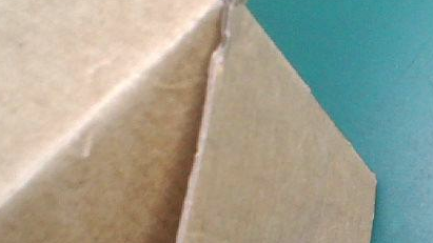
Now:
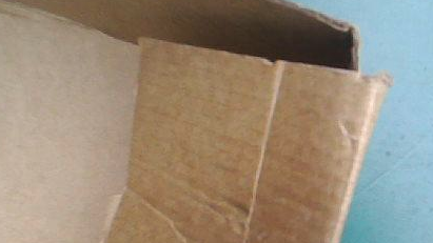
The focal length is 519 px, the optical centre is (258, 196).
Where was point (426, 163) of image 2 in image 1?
out of view
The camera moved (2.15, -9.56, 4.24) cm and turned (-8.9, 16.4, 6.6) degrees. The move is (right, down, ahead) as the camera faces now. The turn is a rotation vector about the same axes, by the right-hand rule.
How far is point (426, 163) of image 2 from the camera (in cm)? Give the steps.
Match in image 1: out of view, so can't triangulate
Depth by eye: about 22.6 cm
